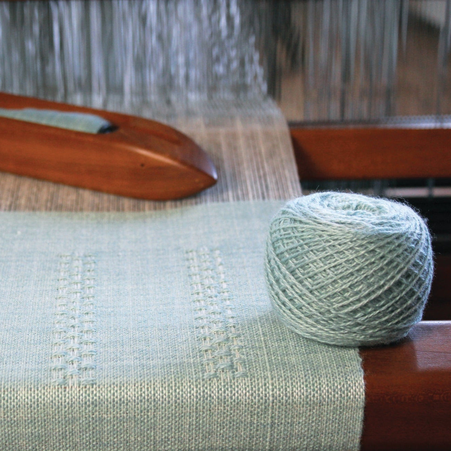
Let me know the depth of the ball of yarn at x=348, y=268.

approximately 45.2 centimeters

Work out how far point x=288, y=353 is from the ball of yarn at x=348, y=268.

approximately 5.7 centimeters

What's the range from the camera to point x=284, y=294?

approximately 47.5 centimeters

how far apart point x=45, y=317 and point x=284, y=294

approximately 13.1 centimeters

Find the distance between point x=288, y=353 and the camera.

approximately 47.9 centimeters

